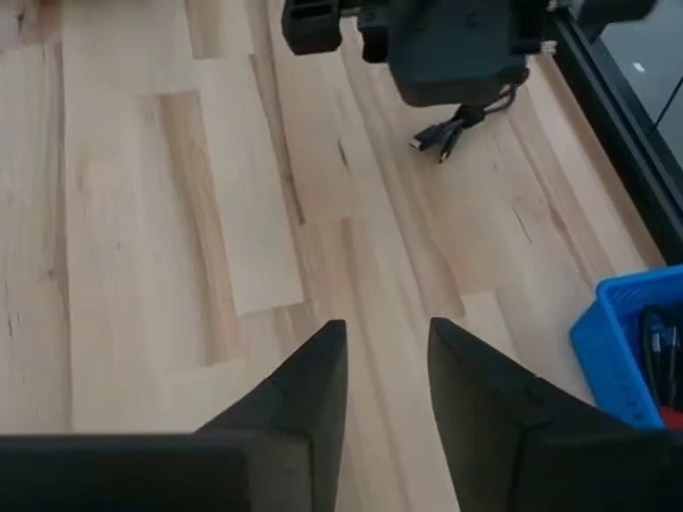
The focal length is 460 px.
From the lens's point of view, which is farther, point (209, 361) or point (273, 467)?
point (209, 361)

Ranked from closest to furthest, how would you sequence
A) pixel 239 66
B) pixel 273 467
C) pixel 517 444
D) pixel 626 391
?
pixel 273 467, pixel 517 444, pixel 626 391, pixel 239 66

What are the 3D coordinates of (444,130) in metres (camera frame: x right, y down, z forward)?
(0.075, -0.091, 0.333)

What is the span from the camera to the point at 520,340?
11.17 inches

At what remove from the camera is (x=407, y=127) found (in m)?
0.34

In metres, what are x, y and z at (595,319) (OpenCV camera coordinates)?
(0.139, 0.035, 0.249)

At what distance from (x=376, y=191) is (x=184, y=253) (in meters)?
0.13

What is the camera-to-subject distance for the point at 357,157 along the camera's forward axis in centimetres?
32.9

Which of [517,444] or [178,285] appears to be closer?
[517,444]

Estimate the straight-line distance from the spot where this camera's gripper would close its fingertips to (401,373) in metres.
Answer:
0.17

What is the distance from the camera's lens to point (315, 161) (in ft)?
1.06

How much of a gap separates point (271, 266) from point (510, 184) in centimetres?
18.1

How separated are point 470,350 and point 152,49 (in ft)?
1.18

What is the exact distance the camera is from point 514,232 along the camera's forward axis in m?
0.32

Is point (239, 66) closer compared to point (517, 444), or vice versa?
point (517, 444)

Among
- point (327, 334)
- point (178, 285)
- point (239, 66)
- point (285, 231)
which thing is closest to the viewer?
point (327, 334)

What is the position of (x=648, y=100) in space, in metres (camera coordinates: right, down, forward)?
(1.058, -0.537, 1.560)

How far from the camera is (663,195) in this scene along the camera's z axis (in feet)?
1.03

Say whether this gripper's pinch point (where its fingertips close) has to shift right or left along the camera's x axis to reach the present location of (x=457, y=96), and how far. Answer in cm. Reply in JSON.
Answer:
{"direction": "right", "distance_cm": 3.5}

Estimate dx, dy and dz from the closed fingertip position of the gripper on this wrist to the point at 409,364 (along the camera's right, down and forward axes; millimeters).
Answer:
(28, 45, 162)

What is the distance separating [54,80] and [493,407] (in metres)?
0.38

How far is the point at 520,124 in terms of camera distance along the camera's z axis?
355 mm

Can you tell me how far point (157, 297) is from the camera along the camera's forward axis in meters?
0.27

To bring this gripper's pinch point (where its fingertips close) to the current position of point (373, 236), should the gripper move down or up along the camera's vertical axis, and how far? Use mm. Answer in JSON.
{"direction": "up", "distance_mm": 32}

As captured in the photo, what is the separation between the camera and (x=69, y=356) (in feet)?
0.84

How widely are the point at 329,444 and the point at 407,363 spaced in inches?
8.33

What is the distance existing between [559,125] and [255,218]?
24.7 cm
